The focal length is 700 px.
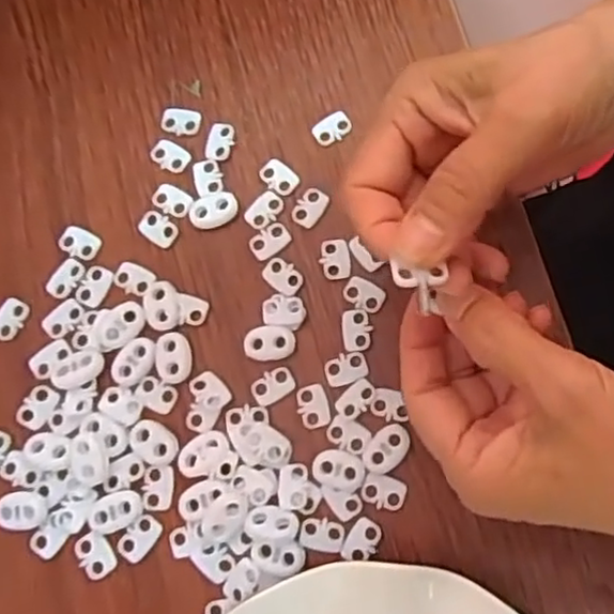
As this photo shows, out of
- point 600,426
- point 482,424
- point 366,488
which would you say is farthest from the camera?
point 366,488

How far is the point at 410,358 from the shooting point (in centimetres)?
26.7

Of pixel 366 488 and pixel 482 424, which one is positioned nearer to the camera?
pixel 482 424

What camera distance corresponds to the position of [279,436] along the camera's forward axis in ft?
1.053

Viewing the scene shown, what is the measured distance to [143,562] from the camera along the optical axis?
32.8 centimetres

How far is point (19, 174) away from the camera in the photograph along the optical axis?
37.0cm

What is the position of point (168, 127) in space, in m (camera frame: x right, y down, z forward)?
(-0.066, -0.090, 0.361)

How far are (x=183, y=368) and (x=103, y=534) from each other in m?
0.075

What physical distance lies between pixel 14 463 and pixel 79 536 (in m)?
0.044

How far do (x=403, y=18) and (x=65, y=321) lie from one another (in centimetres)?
22.1

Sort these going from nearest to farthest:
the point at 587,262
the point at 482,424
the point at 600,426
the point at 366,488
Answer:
1. the point at 600,426
2. the point at 482,424
3. the point at 366,488
4. the point at 587,262

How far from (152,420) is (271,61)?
18.4 centimetres

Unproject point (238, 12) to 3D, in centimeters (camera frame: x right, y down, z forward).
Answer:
(-3.4, -15.4, 36.8)

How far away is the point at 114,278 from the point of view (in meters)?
0.351

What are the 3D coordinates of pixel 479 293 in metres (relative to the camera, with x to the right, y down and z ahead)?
(0.062, -0.005, 0.244)

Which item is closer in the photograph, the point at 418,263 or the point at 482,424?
the point at 418,263

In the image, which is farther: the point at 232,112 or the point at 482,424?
the point at 232,112

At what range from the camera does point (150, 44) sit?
377mm

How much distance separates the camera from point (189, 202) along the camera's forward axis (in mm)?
349

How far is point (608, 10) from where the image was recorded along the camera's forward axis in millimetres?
234

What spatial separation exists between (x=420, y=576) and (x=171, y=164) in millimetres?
219

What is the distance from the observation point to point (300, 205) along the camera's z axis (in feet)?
1.115

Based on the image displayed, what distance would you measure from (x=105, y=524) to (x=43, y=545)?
28mm
